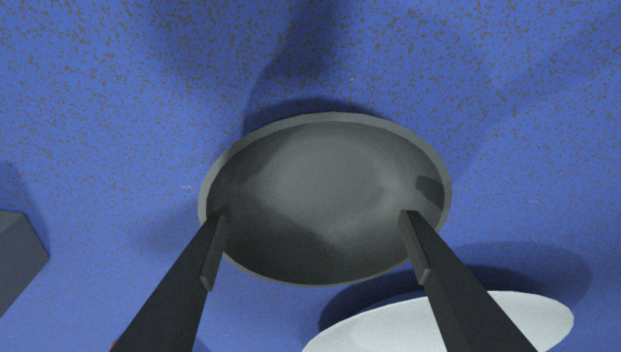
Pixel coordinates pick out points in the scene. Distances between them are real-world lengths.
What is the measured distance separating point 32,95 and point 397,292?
240 mm

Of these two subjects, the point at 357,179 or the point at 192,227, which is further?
the point at 192,227

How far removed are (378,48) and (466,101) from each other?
0.045 metres

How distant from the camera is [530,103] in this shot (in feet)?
0.356

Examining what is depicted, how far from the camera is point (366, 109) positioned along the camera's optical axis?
107 mm

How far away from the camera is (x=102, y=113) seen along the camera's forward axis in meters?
0.104

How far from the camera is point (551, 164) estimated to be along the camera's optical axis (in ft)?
0.426

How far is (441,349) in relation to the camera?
281mm

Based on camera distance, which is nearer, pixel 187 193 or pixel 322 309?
pixel 187 193

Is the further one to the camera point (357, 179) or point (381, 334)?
point (381, 334)

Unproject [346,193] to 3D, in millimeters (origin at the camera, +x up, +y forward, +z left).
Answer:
(-9, 131, -18)

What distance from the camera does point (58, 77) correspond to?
0.095m

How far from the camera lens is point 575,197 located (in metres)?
0.146

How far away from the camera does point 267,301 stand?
208 mm

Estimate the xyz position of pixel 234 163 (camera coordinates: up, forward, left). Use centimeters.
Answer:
(0.5, 10.2, 3.0)

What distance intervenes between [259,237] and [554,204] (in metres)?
0.168

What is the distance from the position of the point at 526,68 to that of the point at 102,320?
328mm
